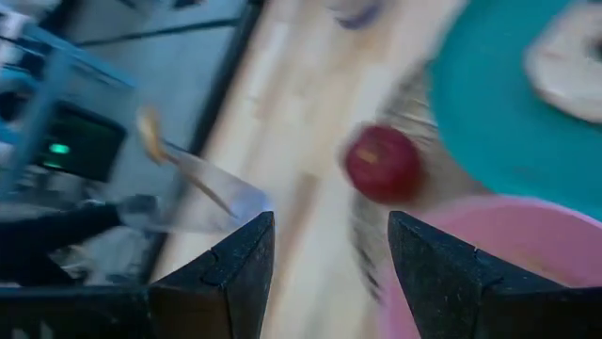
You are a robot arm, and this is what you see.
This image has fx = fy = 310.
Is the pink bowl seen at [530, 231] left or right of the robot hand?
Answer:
right
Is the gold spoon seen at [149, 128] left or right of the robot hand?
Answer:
left
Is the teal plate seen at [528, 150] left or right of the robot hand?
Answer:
right
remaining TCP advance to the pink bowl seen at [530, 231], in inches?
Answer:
2.9 inches
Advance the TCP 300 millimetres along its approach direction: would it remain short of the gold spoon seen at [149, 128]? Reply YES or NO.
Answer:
NO
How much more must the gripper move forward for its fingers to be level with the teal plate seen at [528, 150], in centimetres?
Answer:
14.8 centimetres
